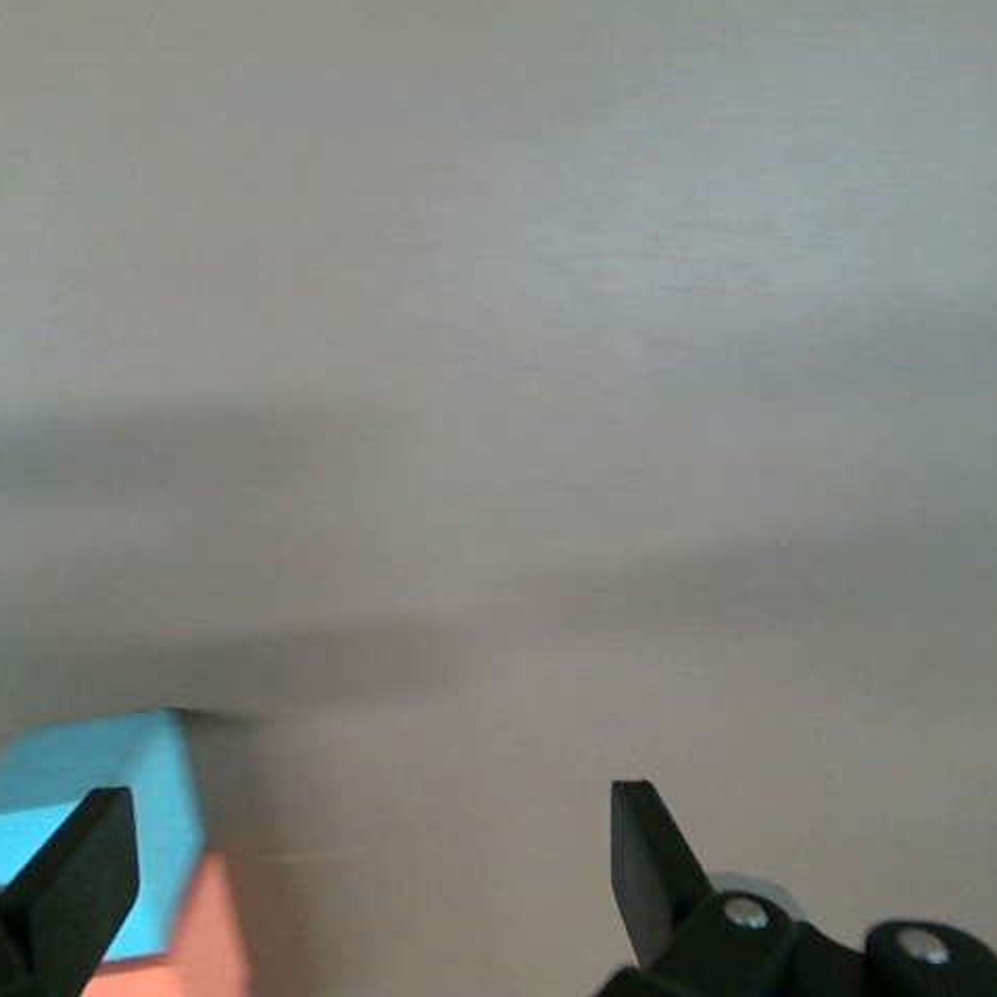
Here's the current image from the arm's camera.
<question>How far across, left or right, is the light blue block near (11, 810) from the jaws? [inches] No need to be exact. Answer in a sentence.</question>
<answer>The left/right gap between the gripper fingers and the light blue block near (11, 810) measures 5 in left.</answer>
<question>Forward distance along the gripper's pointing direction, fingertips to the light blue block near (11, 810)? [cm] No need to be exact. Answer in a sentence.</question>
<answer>Ignoring sideways offset, the light blue block near (11, 810) is ahead of the fingertips along the gripper's axis by 8 cm.</answer>
